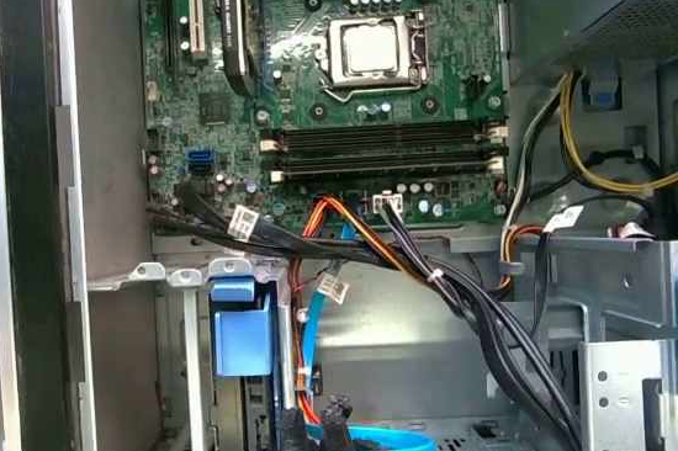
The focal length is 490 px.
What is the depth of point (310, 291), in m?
0.298
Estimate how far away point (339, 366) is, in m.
0.353
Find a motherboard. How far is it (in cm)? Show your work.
Pixel: (317, 67)
Edge pixels: (146, 83), (504, 83)
Size in pixels = 504 - 146 = 358 px
Physical size ≈ 24.5 cm
Depth = focal length × physical size / size in pixels = 490 × 24.5 / 358 = 33.5 cm
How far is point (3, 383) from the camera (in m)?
0.365
